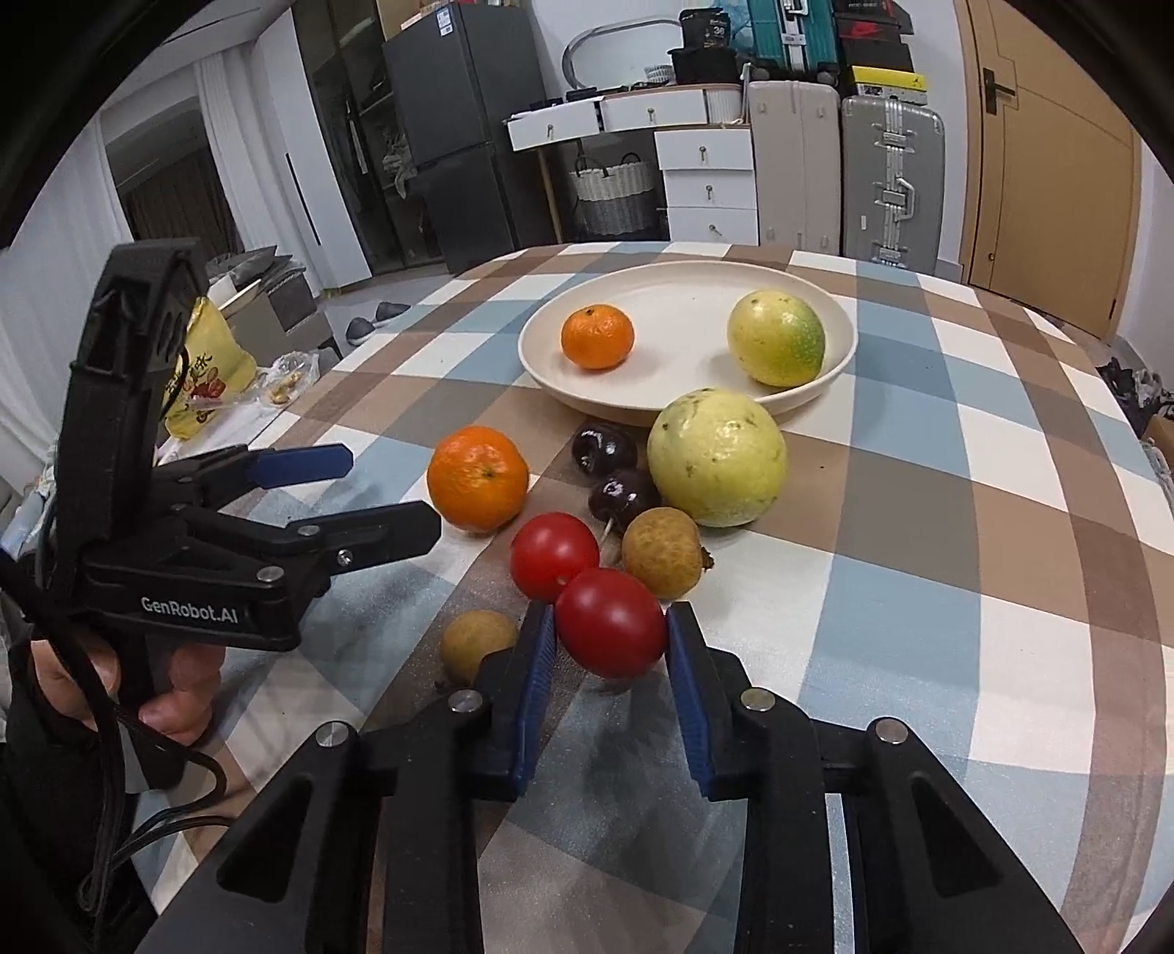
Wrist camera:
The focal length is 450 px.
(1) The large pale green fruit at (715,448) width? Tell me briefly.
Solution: About 4.5 cm, judging by the image.
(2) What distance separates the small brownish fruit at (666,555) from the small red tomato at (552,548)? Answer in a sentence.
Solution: I'd say 3.6 cm.
